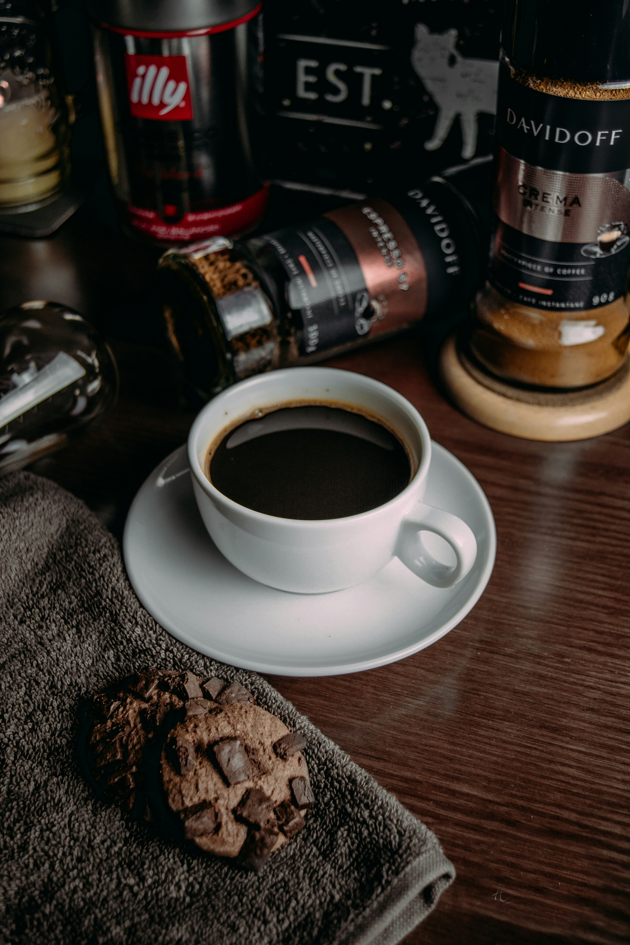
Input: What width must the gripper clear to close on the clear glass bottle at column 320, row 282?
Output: 6.3 centimeters
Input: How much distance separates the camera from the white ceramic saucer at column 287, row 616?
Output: 45.2 centimeters
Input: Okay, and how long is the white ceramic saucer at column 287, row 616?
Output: 13.7 centimeters
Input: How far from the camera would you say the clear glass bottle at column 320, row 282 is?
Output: 55.5 centimeters
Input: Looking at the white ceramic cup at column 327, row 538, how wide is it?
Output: 8.7 centimeters
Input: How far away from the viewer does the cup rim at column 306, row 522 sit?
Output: 42.4 centimeters
